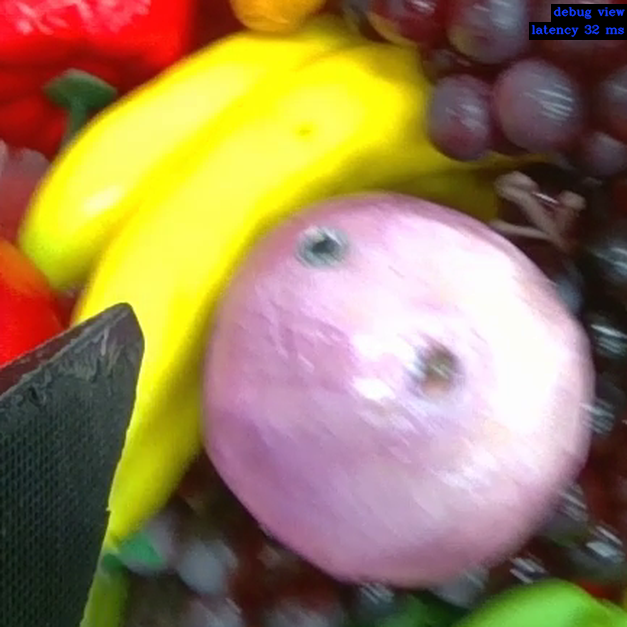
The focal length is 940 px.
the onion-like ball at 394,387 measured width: 78 millimeters.
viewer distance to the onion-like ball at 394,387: 173 millimeters.
